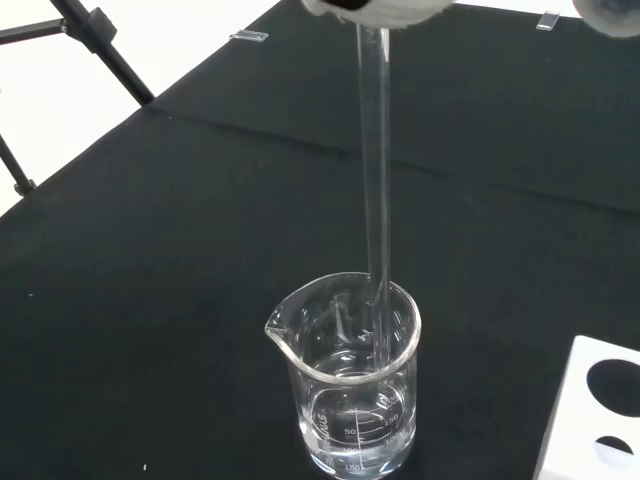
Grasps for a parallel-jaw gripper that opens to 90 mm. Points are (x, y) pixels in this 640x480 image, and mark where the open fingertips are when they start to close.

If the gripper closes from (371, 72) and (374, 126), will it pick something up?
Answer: Yes

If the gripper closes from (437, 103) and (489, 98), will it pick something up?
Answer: No

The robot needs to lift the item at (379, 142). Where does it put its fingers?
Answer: [[346, 104], [405, 101]]

